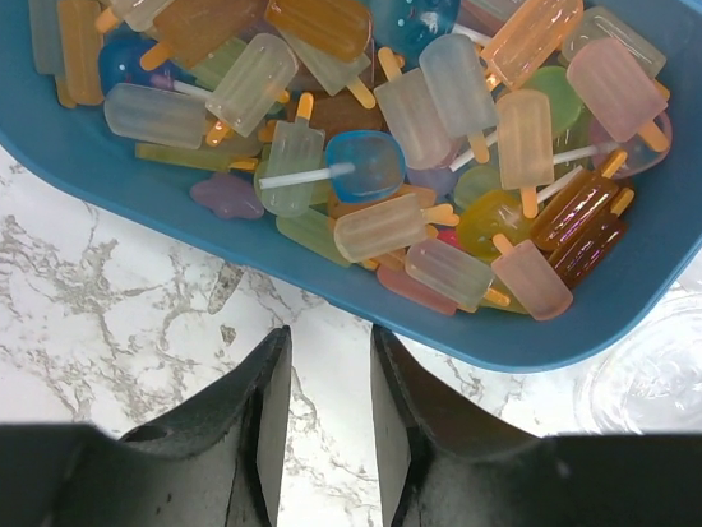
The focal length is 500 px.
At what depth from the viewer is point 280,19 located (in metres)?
0.128

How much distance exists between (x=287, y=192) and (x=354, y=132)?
2.5 centimetres

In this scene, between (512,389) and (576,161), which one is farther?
(512,389)

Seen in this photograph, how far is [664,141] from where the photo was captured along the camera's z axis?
0.460 ft

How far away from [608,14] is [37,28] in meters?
0.150

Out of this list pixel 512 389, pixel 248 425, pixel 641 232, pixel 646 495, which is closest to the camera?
pixel 646 495

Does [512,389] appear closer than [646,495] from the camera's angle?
No

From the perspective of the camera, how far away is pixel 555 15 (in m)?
0.133

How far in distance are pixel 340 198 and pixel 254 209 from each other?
0.027 m

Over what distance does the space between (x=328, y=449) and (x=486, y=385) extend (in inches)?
2.77

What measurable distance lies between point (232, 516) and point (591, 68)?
0.452ft

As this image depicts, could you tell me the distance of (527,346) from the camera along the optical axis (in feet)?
0.501

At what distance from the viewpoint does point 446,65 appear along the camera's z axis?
135 mm

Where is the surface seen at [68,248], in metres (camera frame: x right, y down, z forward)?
(-0.099, -0.005, 0.171)

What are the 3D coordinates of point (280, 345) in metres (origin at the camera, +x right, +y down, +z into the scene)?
(-0.018, 0.020, 0.123)

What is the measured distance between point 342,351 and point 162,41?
4.69 inches

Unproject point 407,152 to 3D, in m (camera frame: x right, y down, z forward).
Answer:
(0.016, -0.032, 0.145)

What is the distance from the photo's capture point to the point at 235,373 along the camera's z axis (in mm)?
103

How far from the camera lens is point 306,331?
18.7 cm

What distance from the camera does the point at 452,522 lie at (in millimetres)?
56

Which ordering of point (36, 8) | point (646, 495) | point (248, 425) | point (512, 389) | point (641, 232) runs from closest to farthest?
point (646, 495) < point (248, 425) < point (36, 8) < point (641, 232) < point (512, 389)

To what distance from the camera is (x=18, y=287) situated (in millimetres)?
175

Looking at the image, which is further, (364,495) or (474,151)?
(364,495)
